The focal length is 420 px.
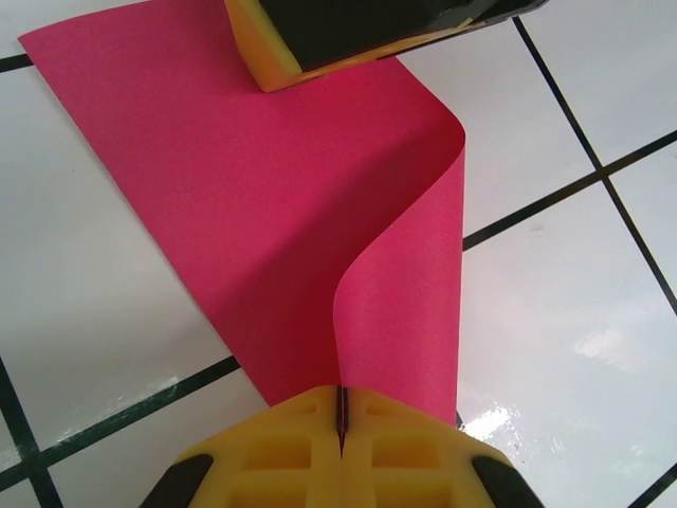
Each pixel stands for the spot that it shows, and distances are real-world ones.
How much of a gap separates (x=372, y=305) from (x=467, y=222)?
0.048m

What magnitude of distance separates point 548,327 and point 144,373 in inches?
4.91

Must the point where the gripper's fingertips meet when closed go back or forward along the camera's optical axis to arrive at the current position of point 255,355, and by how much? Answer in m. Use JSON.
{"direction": "forward", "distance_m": 0.020}

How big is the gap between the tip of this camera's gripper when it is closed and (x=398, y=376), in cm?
2.4

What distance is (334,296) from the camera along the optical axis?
0.388 ft

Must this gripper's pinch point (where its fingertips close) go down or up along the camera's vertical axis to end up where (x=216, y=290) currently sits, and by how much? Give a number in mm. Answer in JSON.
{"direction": "up", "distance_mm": 25}

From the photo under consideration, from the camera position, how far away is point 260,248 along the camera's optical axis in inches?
4.70

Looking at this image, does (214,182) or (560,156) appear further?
(560,156)

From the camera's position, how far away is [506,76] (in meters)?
0.156

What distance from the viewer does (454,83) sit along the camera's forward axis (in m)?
0.150

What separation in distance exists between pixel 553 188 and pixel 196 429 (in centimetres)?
14.1

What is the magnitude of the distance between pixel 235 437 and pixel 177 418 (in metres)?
0.046

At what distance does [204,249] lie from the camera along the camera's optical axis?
0.116 meters

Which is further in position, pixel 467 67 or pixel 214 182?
pixel 467 67

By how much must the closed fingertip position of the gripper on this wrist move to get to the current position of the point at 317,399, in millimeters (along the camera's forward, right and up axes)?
(-10, -5, 6)

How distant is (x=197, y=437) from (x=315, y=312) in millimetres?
44

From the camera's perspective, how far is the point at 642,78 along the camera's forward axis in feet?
0.573

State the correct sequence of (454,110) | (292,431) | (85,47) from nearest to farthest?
(292,431) → (85,47) → (454,110)

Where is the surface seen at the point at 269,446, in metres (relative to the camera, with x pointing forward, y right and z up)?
(0.071, -0.011, -0.032)

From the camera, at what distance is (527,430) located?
0.426ft

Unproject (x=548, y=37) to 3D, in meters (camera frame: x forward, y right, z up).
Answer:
(0.166, 0.085, 0.088)

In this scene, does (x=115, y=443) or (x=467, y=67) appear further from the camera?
(x=467, y=67)

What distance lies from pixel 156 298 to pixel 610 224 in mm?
158

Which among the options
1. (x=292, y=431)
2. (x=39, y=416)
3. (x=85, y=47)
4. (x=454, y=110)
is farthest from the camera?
(x=454, y=110)

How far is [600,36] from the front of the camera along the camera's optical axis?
0.173m

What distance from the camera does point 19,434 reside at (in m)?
0.098

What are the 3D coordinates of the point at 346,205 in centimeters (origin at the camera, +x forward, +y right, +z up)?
(12.8, 0.3, 1.6)
